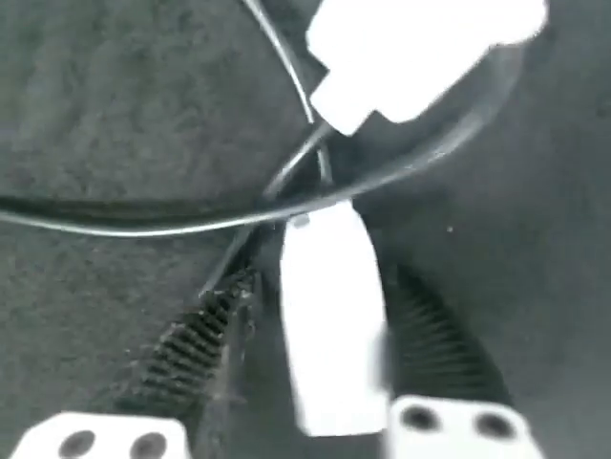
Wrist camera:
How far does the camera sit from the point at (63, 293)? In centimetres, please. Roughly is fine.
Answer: 12 cm
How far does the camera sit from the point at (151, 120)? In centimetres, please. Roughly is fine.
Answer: 10 cm
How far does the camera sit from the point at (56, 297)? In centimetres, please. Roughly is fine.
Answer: 12 cm
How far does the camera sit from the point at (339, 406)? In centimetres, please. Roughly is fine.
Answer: 10 cm
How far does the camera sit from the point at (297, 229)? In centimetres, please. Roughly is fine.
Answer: 10 cm
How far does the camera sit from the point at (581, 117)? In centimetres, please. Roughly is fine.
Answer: 10 cm
